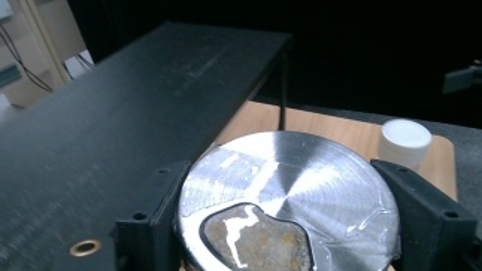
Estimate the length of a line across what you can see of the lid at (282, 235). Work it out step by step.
Real span ~ 5.1 cm
Edges: (179, 235), (397, 235)
Span in pixels = 397 - 179 = 218 px
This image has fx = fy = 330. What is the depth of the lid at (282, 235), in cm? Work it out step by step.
Depth = focal length * real span / span in pixels = 330 * 5.1 / 218 = 7.7 cm
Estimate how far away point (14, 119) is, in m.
0.376
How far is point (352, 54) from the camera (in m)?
1.077
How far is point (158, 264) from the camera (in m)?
0.073
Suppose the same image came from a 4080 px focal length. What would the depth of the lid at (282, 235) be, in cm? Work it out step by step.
Depth = focal length * real span / span in pixels = 4080 * 5.1 / 218 = 95.4 cm
